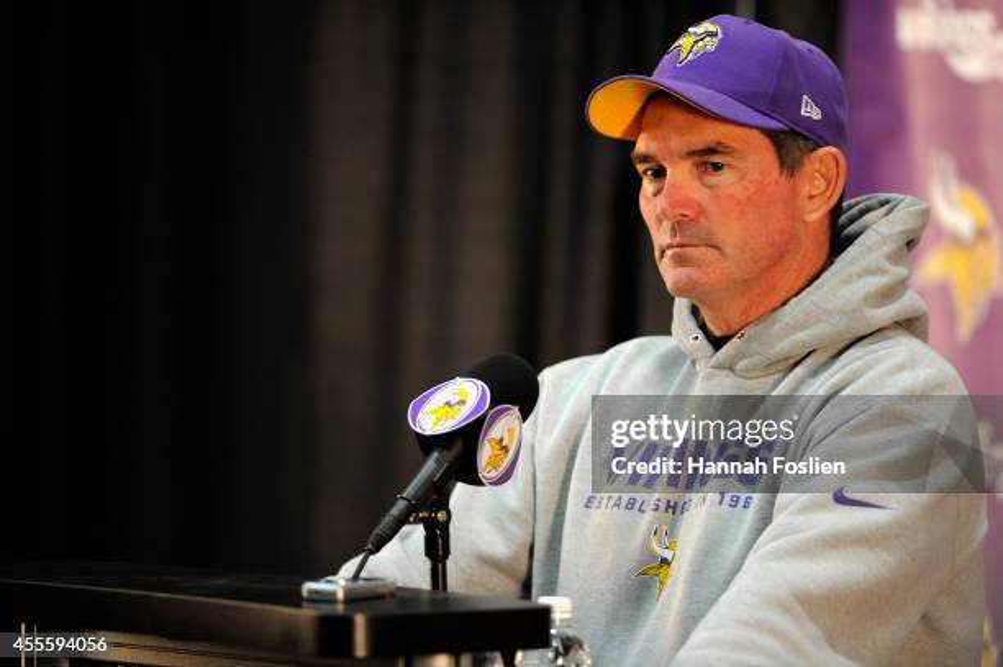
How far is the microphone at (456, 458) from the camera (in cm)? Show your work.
Opposite edges: (508, 353), (369, 557)
True size across the view ≈ 19.1 cm
Size in pixels = √((508 - 369)² + (557 - 353)²) = 247 px
Focal length ≈ 7460 px
Distance from the camera = focal length × true size / size in pixels = 7460 × 19.1 / 247 = 576.9 cm
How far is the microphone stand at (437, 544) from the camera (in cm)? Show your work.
Opposite edges: (440, 485), (435, 590)
True size across the view ≈ 8.1 cm
Size in pixels = √((440 - 435)² + (590 - 485)²) = 105 px
Distance from the camera = focal length × true size / size in pixels = 7460 × 8.1 / 105 = 575.5 cm
